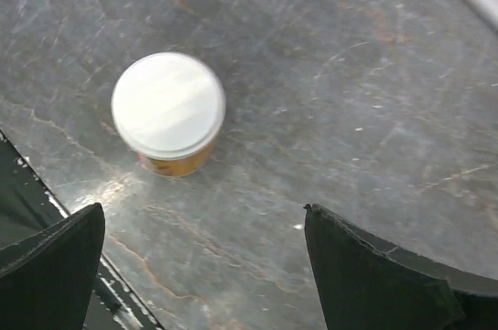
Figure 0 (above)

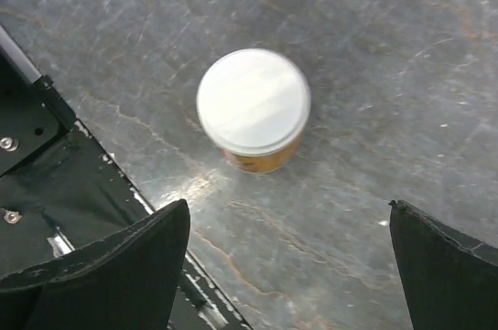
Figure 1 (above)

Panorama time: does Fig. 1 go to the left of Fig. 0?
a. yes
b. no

a

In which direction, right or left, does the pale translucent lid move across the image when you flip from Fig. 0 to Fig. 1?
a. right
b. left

a

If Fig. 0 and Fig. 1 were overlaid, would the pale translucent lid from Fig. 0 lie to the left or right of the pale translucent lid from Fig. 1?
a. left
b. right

a

